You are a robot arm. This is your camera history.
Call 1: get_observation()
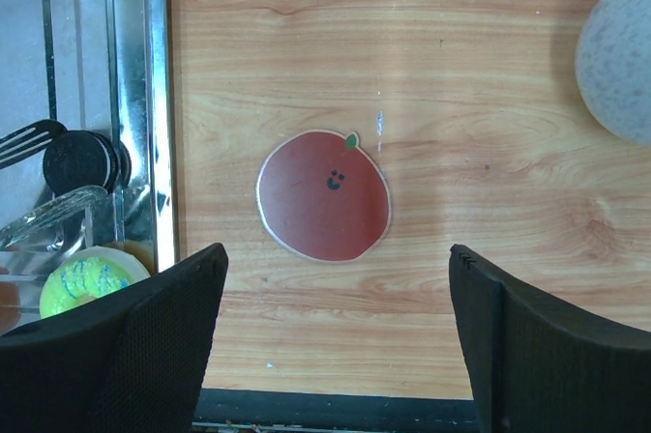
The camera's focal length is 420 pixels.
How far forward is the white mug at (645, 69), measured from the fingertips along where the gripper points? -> About 7.6 cm
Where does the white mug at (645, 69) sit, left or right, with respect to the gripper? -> Right
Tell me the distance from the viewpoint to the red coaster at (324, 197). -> About 26.6 cm
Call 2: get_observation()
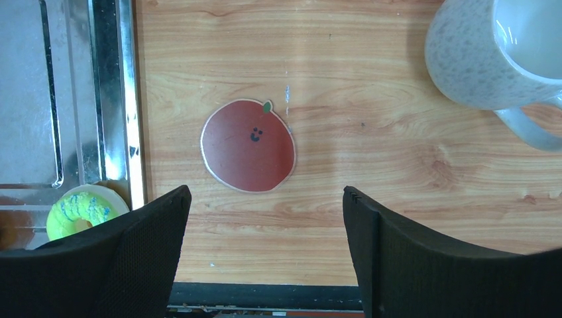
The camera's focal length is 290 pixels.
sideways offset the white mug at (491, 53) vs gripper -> 12.8 cm right
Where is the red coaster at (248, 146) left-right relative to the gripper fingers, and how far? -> 2.1 cm left
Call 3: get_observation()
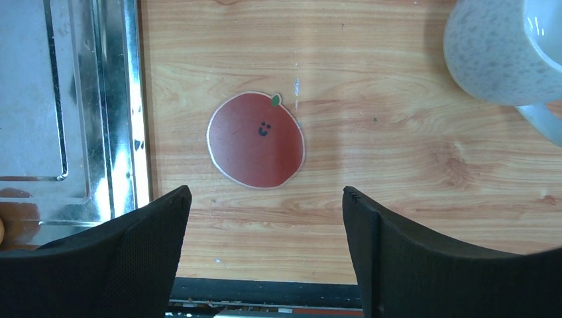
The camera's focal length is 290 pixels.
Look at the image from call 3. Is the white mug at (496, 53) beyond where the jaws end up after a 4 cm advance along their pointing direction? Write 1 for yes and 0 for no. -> 1
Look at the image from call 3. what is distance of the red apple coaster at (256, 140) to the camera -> About 25.0 cm
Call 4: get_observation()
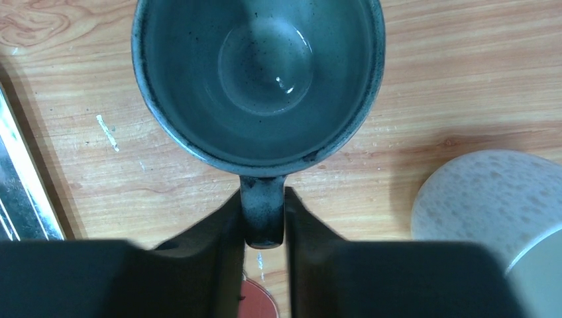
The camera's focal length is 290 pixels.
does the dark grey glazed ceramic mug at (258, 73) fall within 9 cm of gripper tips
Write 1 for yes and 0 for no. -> 1
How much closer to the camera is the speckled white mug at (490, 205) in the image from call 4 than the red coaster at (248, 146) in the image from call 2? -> 11.8 cm
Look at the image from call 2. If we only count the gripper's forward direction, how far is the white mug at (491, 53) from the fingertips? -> About 6.9 cm
